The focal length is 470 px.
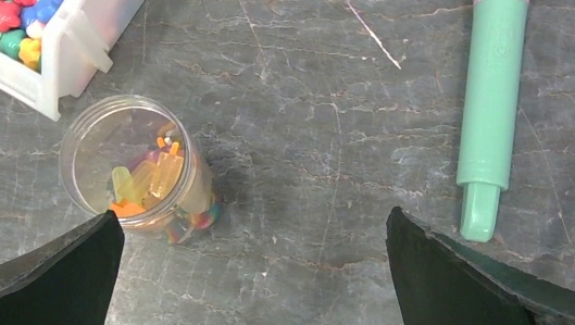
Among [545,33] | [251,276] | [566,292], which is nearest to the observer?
[566,292]

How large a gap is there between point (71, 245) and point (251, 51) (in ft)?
0.894

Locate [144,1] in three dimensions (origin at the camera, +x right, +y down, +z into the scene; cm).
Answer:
(-11.5, -12.8, 36.9)

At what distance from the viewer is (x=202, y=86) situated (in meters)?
0.351

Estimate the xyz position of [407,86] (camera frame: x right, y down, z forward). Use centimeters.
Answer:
(8.7, -5.6, 35.3)

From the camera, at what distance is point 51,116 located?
1.031 ft

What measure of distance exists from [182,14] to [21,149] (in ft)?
0.524

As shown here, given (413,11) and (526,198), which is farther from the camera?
(413,11)

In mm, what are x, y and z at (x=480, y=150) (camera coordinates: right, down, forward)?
(125, -8, 312)

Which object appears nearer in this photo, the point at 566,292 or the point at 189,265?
the point at 566,292

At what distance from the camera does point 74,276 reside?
0.353 ft

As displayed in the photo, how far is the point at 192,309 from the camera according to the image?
12.25 inches

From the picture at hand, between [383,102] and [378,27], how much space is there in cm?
6.1

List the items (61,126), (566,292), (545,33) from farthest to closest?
1. (545,33)
2. (61,126)
3. (566,292)

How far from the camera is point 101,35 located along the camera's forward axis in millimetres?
330

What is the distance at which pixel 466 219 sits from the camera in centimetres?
30.9

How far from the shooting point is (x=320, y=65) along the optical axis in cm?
35.6

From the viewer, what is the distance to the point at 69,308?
0.344 ft

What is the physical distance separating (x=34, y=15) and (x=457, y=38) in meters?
0.321

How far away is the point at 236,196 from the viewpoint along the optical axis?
0.331 metres

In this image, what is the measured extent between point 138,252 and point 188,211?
0.310 feet

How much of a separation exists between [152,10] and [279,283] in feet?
0.760
